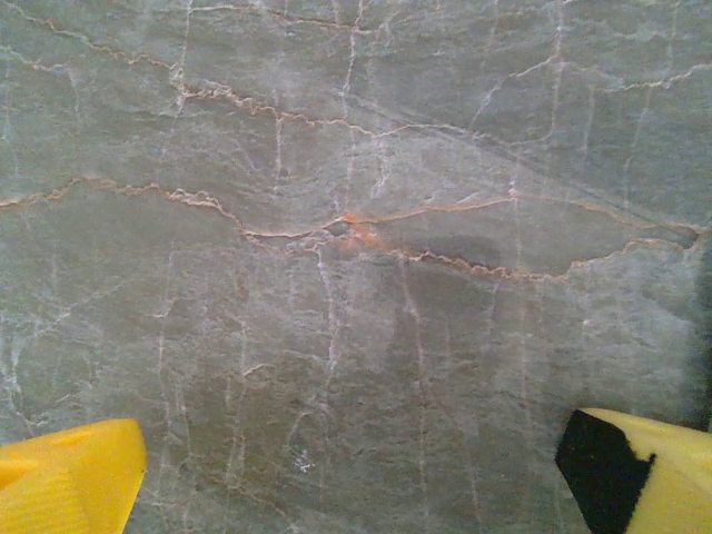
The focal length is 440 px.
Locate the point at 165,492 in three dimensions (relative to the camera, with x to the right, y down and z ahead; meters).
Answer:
(-0.046, 0.056, 0.108)

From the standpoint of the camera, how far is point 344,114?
0.10 metres

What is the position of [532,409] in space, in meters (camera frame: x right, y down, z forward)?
(0.039, 0.030, 0.093)

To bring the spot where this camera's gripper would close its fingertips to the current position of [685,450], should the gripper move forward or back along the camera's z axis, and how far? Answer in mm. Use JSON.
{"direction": "back", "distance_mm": 24}

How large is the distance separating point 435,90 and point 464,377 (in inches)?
2.55

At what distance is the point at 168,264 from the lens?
0.361ft

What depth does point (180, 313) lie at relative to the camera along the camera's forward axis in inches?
4.29

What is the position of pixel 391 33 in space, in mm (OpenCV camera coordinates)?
(9, -55, 101)

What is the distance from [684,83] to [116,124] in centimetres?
13.3

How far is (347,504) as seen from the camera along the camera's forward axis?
10.0 cm

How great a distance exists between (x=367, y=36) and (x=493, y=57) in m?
0.03

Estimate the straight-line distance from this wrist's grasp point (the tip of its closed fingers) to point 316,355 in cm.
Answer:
1.9

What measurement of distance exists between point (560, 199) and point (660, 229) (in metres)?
0.02

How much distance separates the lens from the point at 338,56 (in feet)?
0.34

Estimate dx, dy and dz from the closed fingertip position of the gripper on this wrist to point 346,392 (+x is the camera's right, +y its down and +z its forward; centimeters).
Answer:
(-0.2, -0.6, 0.7)

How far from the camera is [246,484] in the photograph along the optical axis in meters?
0.10

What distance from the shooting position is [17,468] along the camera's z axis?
0.232 feet

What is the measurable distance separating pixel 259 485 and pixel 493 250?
0.08m

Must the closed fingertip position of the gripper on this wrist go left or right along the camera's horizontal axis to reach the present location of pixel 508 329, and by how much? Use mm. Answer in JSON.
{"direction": "right", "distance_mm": 33}

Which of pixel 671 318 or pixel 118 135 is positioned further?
pixel 118 135

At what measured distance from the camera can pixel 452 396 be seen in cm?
9.6

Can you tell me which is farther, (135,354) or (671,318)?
(135,354)

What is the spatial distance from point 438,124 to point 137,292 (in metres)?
0.09

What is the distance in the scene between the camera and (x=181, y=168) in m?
0.11
